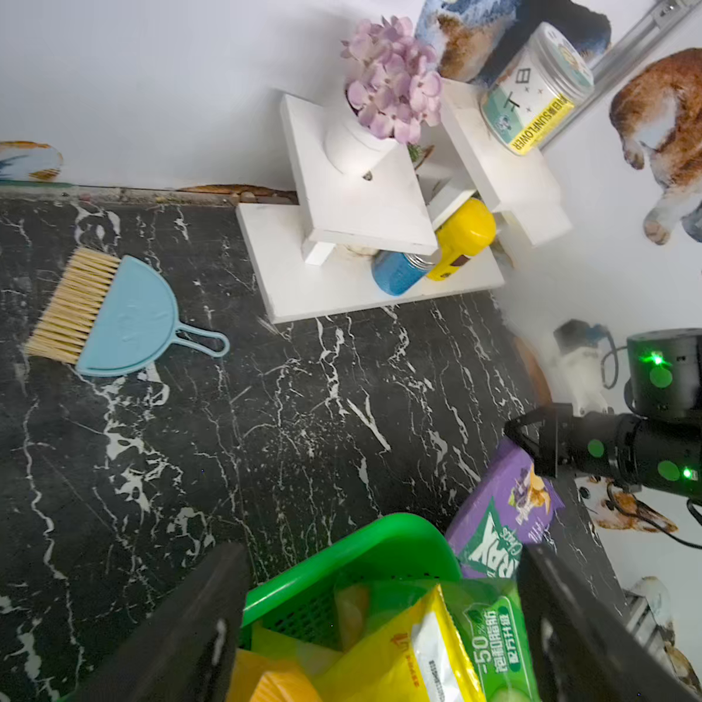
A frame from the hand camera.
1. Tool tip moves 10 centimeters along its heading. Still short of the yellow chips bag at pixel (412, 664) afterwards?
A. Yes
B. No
B.
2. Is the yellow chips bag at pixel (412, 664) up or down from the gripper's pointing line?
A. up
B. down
B.
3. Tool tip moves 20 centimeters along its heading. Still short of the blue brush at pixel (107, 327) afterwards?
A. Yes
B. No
A.
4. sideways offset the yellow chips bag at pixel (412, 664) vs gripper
1.6 centimeters to the right
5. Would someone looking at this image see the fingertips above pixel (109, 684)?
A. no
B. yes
B.
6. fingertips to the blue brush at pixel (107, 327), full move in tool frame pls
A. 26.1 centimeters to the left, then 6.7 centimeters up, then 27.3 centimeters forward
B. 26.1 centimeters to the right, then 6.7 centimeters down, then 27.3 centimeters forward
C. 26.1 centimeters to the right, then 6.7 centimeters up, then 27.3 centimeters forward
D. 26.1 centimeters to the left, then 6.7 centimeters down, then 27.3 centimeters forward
D.
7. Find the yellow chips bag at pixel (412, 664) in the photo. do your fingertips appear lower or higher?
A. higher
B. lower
A.
